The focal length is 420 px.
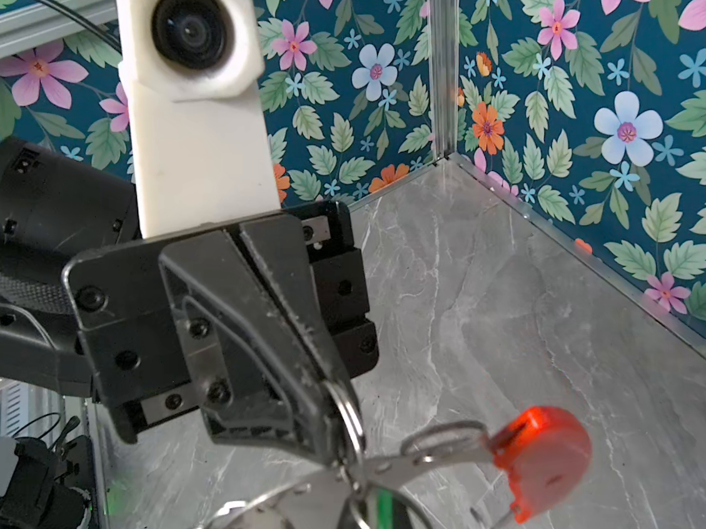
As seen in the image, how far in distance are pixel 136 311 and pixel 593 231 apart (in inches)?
25.91

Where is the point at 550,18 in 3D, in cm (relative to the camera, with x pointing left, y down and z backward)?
(-25.9, -30.1, -54.8)

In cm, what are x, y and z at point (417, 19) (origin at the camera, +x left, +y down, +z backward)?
(-11.1, -38.8, -71.7)

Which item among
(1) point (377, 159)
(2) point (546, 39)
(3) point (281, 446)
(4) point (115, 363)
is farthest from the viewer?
(1) point (377, 159)

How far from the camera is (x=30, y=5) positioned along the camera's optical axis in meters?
0.49

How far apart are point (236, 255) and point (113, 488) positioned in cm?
54.9

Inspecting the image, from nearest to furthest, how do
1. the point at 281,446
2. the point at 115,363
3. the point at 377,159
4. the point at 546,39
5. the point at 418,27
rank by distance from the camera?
the point at 281,446
the point at 115,363
the point at 546,39
the point at 418,27
the point at 377,159

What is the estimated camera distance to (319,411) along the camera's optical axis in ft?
0.28

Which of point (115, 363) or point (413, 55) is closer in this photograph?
point (115, 363)

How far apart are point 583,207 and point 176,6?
645mm

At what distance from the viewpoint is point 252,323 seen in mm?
105

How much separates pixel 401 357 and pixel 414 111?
1.554 ft

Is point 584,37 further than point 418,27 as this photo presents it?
No

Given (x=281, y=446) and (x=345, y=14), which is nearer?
(x=281, y=446)

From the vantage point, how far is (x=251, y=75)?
0.13 metres

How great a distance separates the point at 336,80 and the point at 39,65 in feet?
1.32

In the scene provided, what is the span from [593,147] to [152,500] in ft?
2.33

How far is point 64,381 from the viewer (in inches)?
9.06

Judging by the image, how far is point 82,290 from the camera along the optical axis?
13.2 cm

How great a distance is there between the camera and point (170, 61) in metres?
0.12

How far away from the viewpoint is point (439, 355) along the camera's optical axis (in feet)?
1.85

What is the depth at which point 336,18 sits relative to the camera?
2.151 feet

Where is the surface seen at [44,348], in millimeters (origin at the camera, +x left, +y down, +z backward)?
(156, 40, -220)
